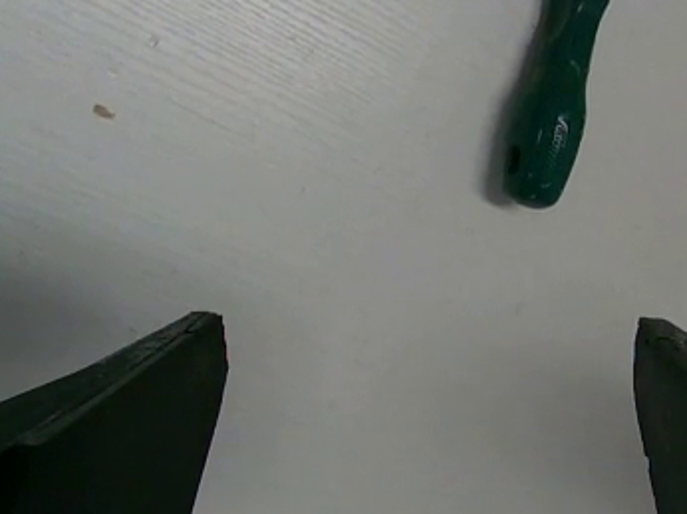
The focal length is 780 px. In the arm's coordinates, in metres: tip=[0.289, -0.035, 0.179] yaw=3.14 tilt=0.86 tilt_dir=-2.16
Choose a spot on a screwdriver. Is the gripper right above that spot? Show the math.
Screwdriver: pixel (545, 131)
Going straight down, the gripper lands at: (200, 213)
Error right in the picture ≈ 0.135 m
Error up in the picture ≈ 0.027 m
Picture right, in the arm's axes = (cos(yaw), sin(yaw)) = (cos(3.14), sin(3.14)) = (-1.000, 0.002)
Picture up, in the arm's axes = (-sin(yaw), cos(yaw)) = (-0.002, -1.000)
Move = error right × picture right + error up × picture up = 0.135 × (-1.000, 0.002) + 0.027 × (-0.002, -1.000) = (-0.135, -0.027) m
New position = tip + move = (0.289, -0.035) + (-0.135, -0.027) = (0.154, -0.062) m
Length of the move = √((-0.135)² + (-0.027)²) = 0.138 m
Lined up (within 0.02 m)? 0.138 ≥ 0.02, so no
